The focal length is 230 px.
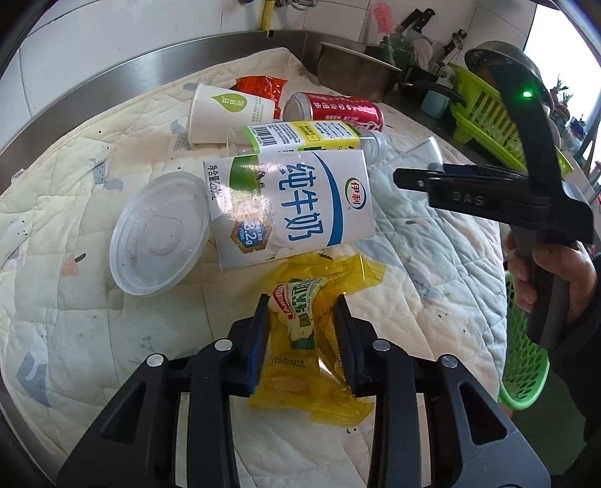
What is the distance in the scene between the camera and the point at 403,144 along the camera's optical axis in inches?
12.20

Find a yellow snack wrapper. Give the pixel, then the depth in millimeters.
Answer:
(312, 338), 101 millimeters

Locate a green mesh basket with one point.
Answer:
[526,360]

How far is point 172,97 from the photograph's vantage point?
9.39 inches

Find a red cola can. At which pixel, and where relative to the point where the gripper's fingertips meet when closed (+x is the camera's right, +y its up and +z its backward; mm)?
(334, 111), offset (34, 171, -82)

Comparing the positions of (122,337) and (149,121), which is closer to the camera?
(122,337)

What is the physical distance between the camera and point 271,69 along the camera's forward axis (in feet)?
1.246

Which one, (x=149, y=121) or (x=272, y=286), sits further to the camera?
(x=149, y=121)

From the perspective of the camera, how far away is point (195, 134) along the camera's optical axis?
195mm

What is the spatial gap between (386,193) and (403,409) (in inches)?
8.67

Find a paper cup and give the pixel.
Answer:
[225, 113]

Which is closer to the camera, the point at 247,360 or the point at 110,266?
the point at 247,360

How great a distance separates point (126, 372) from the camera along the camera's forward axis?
9.9 cm

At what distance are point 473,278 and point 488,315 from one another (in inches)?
1.70

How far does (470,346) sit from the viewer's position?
14.8cm

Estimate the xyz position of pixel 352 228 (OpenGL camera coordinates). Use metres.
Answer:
(0.033, 0.010, -0.151)

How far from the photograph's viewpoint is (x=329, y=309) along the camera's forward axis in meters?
0.110

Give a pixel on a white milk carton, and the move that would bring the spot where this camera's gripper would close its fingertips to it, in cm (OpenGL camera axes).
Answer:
(289, 207), offset (-0.7, 5.5, -0.2)

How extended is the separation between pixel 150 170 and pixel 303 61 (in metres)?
0.543

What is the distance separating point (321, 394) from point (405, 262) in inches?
5.26

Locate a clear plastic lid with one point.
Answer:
(158, 233)

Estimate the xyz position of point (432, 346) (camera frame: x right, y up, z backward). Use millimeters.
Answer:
(100, -81, -147)

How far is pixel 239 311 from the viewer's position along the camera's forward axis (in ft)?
0.468
